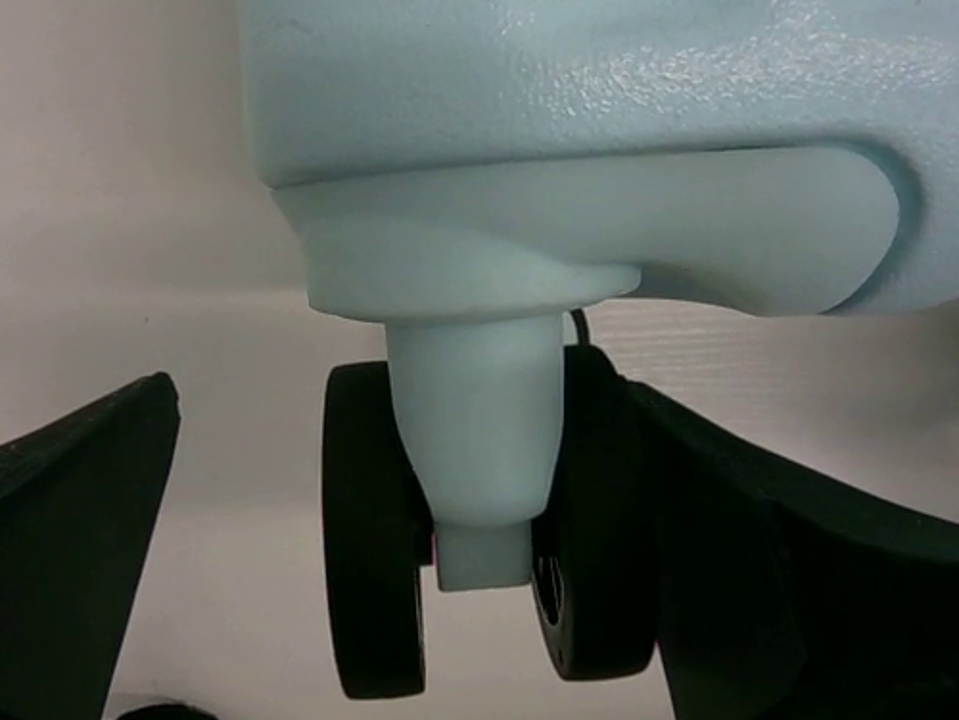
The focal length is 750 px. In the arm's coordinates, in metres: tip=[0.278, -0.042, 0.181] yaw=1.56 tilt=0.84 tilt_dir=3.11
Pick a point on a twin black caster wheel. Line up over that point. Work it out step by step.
Twin black caster wheel: at (380, 553)
Going straight down, the gripper lands at: (391, 393)
Gap right in the picture ≈ -0.001 m
Gap up in the picture ≈ -0.015 m
Picture right, in the arm's axes = (cos(yaw), sin(yaw)) = (cos(1.56), sin(1.56)) = (0.011, 1.000)
Picture up, in the arm's axes = (-sin(yaw), cos(yaw)) = (-1.000, 0.011)
Move = gap right × picture right + gap up × picture up = -0.001 × (0.011, 1.000) + (-0.015) × (-1.000, 0.011) = (0.015, -0.001) m
New position = tip + move = (0.278, -0.042) + (0.015, -0.001) = (0.293, -0.043) m
Length of the move = √(0.015² + (-0.001)²) = 0.015 m
Lined up to begin with (within 0.02 m)? 0.015 < 0.02, so yes
